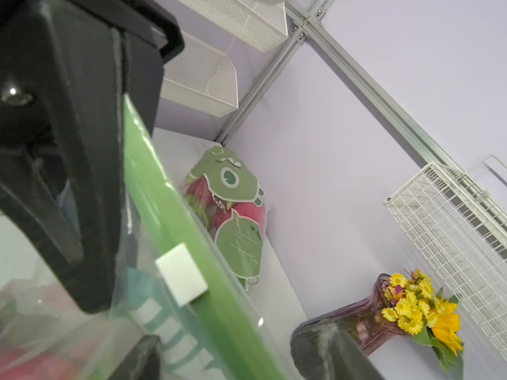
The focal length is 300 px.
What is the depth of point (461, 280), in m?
0.485
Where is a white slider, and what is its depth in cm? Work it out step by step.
Position in the image: (182, 273)
Edge pixels: (168, 251), (195, 298)
Apparent size = √((195 − 168)² + (298 − 251)²) = 54 px
True size ≈ 1.3 cm
Distance from the camera = focal length × true size ÷ apparent size = 300 × 1.3 ÷ 54 = 7.2 cm
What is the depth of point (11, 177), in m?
0.095
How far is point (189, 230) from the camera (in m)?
0.082
